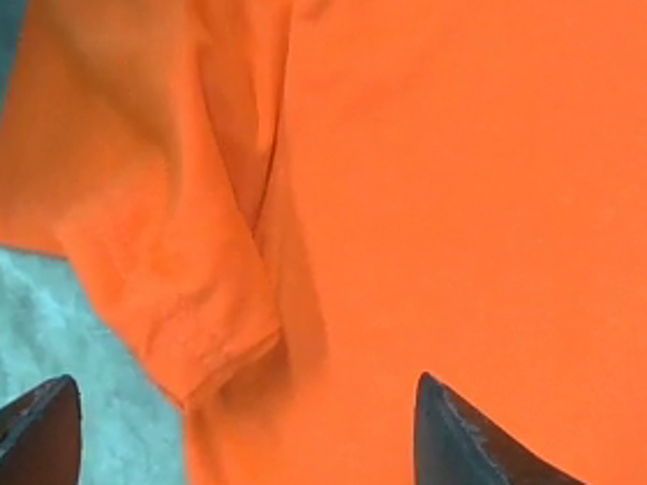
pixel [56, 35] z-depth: 30.0 cm
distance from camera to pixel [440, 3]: 28.0 cm
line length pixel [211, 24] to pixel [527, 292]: 12.6 cm
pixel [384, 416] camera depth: 26.8 cm
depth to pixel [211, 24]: 28.5 cm
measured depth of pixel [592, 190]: 26.5 cm
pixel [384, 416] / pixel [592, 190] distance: 8.9 cm
